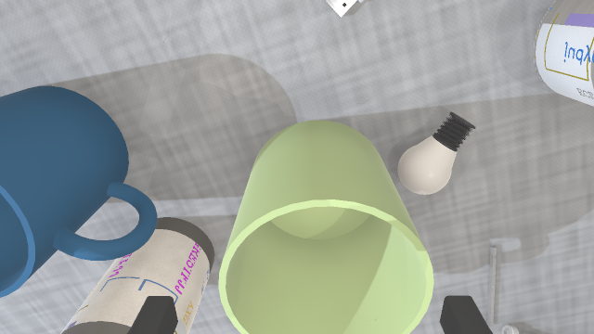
The image puts the bulb @ column 433, row 158 at a depth of 8 inches.
Between the bulb @ column 433, row 158 and the mug @ column 323, row 245, the distance is 4 inches.
From the camera, the spot at column 42, row 330 is more distant than the spot at column 524, row 70 by 4 inches.
The camera sees the spot at column 293, row 106 at a depth of 9 inches.
The mug @ column 323, row 245 appears at a camera distance of 10 inches.
